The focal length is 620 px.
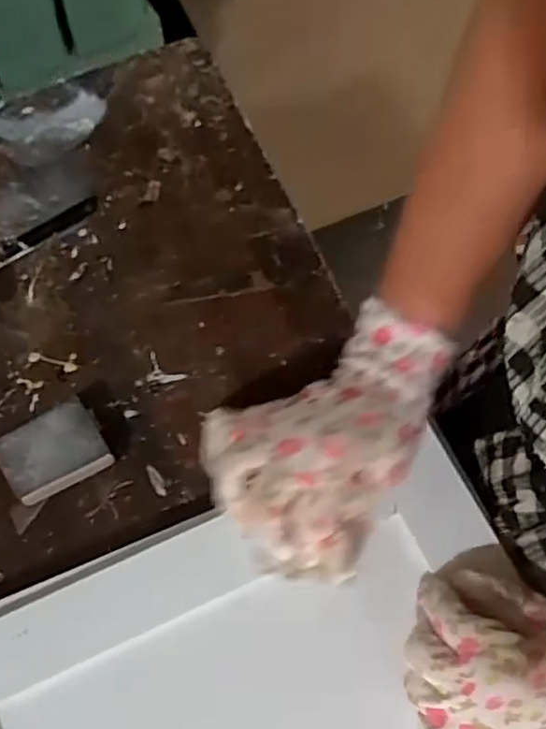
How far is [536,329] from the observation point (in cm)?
28.2

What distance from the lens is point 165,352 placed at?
458mm

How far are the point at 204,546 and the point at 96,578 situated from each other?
6.6 centimetres

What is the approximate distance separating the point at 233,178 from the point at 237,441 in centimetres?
26.4

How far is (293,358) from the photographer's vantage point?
459mm

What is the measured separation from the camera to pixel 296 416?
1.110ft

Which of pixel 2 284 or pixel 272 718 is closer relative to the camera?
pixel 272 718

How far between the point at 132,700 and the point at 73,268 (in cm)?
31.8

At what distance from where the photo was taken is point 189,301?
477mm

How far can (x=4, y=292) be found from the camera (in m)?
0.470

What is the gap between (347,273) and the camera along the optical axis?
4.867 feet

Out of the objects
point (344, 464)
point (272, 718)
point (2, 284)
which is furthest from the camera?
point (2, 284)

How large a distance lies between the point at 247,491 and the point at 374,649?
14.3 centimetres

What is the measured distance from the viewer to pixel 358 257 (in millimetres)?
1470

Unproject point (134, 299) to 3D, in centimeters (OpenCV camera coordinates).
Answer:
(-10.8, -4.2, 47.5)

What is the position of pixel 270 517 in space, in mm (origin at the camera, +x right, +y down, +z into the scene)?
(-3, 82, 311)

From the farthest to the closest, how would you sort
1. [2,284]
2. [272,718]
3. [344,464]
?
[2,284] → [272,718] → [344,464]

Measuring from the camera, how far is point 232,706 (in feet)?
1.170

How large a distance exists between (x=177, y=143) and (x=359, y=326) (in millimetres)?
257

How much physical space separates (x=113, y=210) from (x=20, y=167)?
0.290ft

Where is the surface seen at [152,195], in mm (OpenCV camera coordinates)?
(-100, -126, 519)
